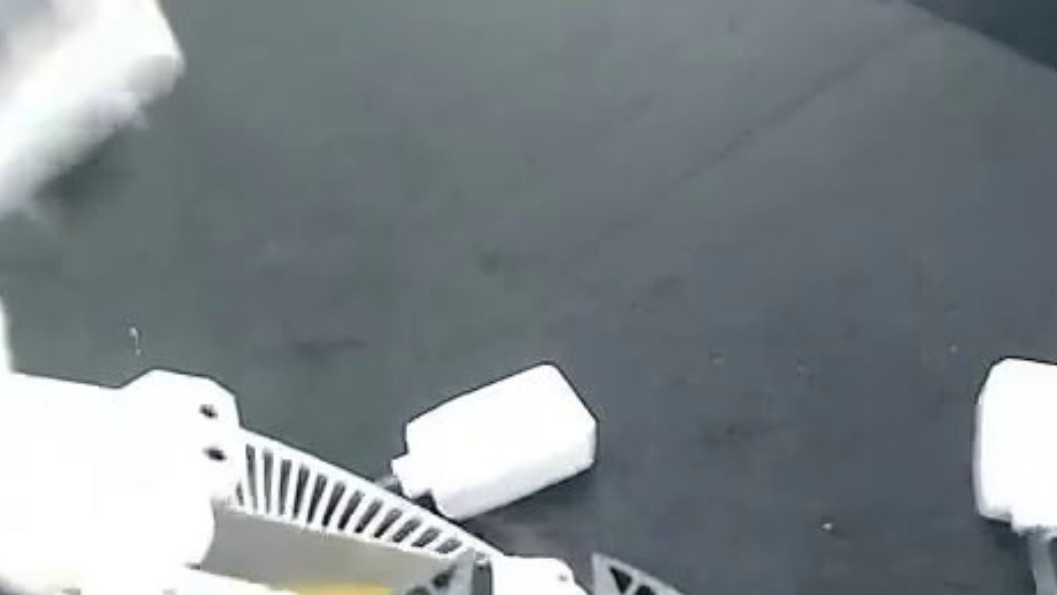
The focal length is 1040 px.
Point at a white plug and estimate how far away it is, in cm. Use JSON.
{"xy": [499, 444], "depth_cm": 29.2}
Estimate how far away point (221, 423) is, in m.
0.170
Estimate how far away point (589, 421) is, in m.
0.299
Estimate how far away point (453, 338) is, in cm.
33.4
